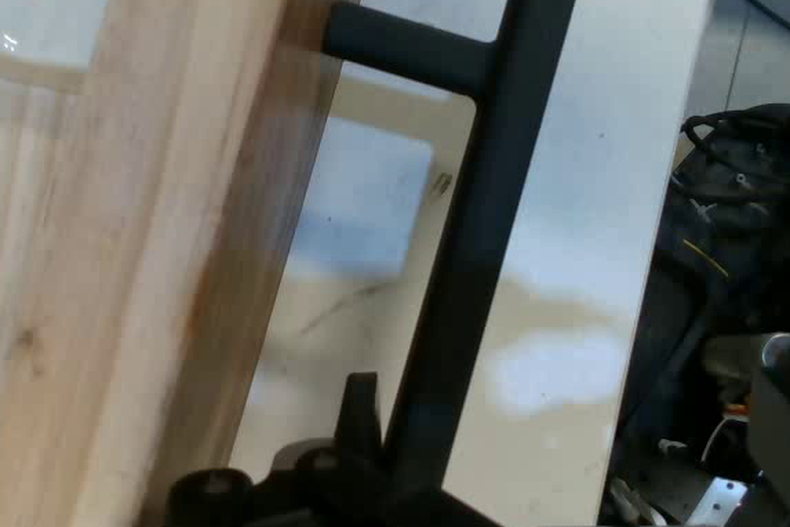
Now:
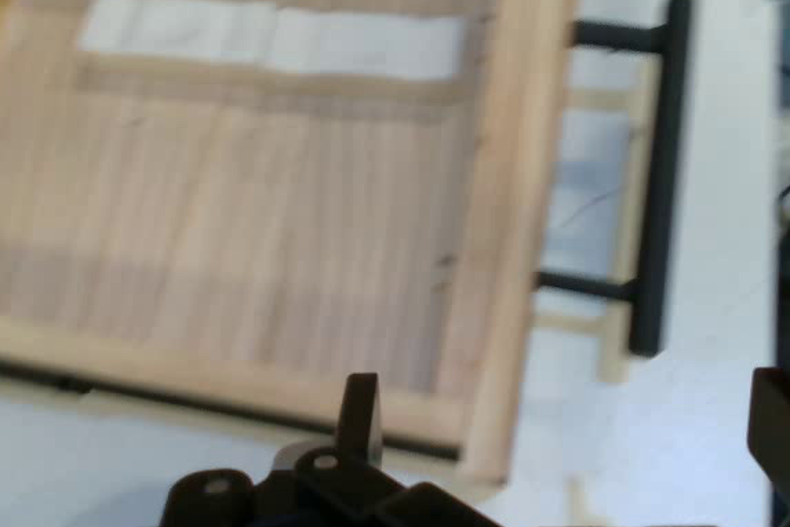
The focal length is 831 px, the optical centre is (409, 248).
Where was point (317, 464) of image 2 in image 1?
on the gripper
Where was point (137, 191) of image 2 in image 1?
out of view
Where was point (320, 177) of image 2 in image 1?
out of view
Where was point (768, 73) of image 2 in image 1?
[672, 103]
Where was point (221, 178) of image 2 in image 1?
out of view
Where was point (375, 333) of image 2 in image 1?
out of view
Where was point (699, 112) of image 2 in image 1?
[551, 157]
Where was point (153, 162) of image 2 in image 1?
out of view
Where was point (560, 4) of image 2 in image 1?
[246, 16]
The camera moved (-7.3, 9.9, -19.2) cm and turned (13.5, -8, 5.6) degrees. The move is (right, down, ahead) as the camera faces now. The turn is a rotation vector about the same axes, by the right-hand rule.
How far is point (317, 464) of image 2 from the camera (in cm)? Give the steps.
Match in image 1: it moves with the camera, so can't triangulate
Depth by eye ≈ 12.9 cm
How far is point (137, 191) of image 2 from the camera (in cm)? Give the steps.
Match in image 1: out of view, so can't triangulate
Depth by eye ≈ 45.3 cm
